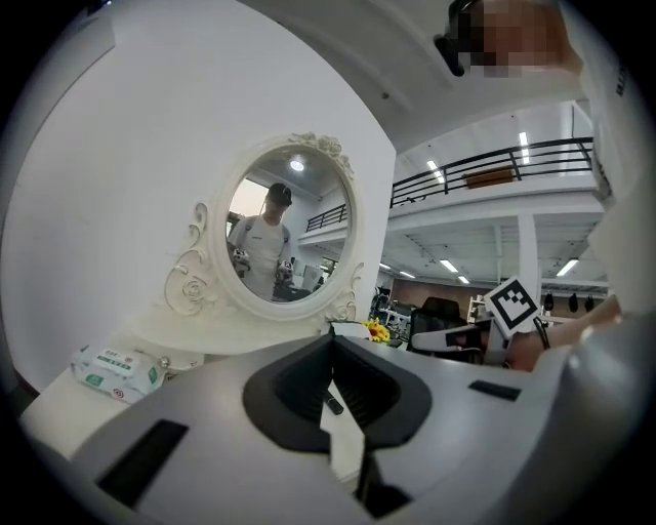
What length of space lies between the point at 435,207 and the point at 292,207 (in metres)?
2.715

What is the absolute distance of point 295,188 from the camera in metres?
0.528

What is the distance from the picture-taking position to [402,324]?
484.2 cm

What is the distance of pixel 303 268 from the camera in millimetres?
554

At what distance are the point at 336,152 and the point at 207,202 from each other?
1.636ft

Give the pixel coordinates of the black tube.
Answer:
(332, 402)

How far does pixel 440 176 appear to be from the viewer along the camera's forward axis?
8.002 feet

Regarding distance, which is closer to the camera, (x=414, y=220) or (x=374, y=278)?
(x=374, y=278)

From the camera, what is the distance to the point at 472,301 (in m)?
4.234

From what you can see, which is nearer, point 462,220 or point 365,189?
point 365,189

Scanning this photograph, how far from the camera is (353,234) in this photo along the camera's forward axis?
0.634 metres

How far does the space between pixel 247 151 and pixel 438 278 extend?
6.214 meters

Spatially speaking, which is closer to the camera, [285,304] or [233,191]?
[233,191]

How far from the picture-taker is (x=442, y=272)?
4535 mm

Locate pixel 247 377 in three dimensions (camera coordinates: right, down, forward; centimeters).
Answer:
(-3.4, 4.7, 5.0)

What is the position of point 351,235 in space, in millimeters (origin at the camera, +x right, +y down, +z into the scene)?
(87, -110, 641)

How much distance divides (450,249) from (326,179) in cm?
420.2

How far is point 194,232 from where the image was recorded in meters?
0.330
